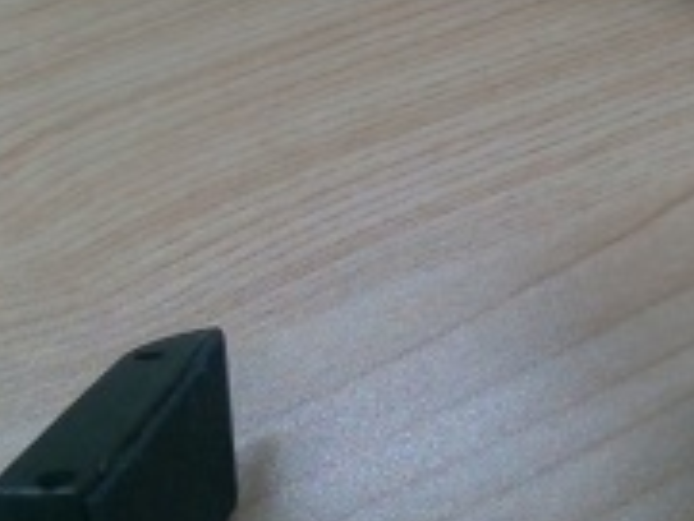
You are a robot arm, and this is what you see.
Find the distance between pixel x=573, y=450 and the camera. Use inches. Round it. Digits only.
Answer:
4
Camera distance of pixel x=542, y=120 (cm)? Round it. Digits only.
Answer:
14
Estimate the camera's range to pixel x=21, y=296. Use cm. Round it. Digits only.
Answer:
12
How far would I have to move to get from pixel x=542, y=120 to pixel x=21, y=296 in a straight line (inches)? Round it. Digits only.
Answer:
3
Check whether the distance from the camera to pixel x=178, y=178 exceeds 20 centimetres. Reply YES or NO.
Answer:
NO.
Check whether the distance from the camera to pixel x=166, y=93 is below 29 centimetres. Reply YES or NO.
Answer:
YES.
